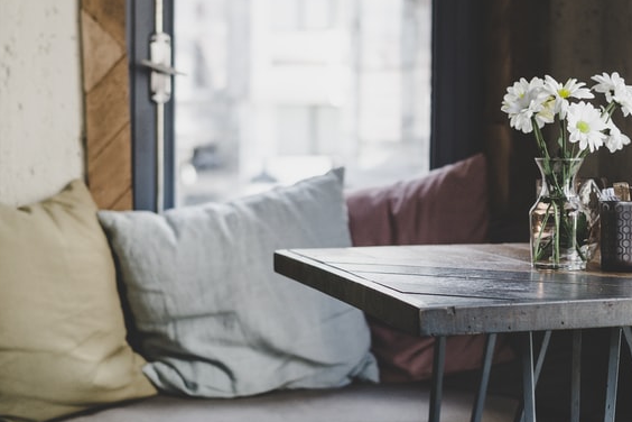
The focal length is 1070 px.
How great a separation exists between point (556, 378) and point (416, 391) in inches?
12.8

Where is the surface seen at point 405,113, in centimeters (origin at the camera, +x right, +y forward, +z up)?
(24, 293, 27)

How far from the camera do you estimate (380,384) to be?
2553 millimetres

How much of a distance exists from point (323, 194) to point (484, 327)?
1.37 metres

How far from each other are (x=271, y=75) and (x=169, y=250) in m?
0.61

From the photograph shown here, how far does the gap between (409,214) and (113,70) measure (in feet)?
2.66

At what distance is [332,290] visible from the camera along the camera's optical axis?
1.61 meters

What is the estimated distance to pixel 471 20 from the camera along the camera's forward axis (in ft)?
9.59

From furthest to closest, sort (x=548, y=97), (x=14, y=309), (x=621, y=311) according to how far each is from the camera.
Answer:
1. (x=14, y=309)
2. (x=548, y=97)
3. (x=621, y=311)

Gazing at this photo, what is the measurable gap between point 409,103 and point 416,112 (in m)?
0.03

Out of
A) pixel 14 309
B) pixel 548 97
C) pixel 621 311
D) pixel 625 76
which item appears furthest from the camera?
pixel 625 76

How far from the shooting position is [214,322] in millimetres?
2461

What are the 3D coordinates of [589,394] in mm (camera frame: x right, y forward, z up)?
(625, 2413, -418)

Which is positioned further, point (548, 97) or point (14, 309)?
point (14, 309)

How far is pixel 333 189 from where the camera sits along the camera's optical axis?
105 inches

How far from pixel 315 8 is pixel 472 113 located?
513mm

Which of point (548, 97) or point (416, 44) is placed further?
point (416, 44)

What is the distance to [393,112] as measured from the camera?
292cm

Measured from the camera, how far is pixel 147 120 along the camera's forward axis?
274cm

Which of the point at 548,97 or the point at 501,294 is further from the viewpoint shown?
the point at 548,97

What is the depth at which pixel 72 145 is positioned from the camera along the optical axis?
8.76 feet

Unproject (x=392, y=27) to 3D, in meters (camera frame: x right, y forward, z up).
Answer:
(0.21, 2.92, 0.50)

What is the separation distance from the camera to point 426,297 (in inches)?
53.9
